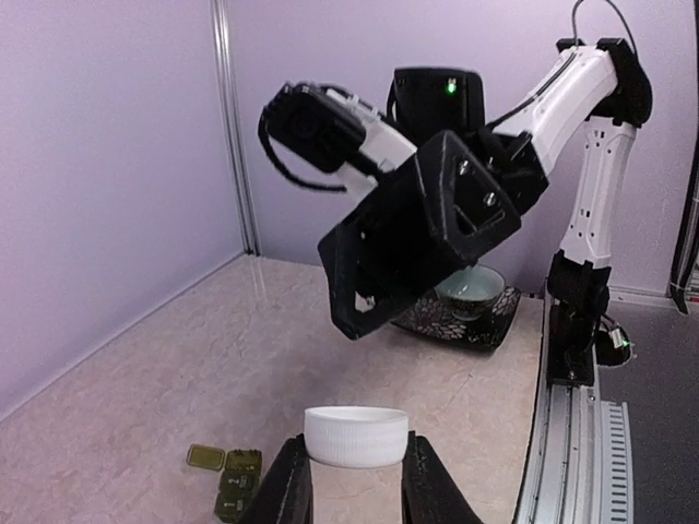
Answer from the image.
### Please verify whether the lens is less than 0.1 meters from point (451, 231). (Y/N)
N

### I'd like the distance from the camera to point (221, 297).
~763 millimeters

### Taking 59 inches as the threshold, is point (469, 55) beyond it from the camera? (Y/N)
N

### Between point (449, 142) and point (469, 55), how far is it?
~560 millimeters

